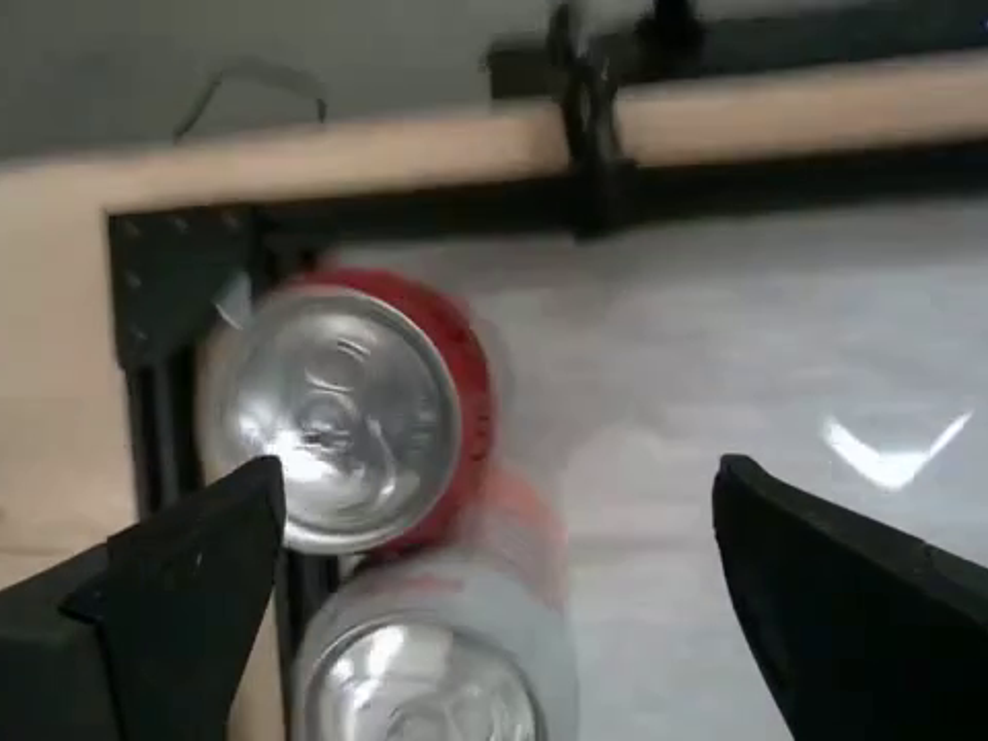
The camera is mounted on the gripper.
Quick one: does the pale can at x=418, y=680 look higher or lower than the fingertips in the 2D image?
Lower.

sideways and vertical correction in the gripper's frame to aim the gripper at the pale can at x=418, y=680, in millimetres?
Left 15 millimetres, down 56 millimetres.

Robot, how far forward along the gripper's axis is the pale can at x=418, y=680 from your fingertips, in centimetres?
Approx. 1.6 centimetres.

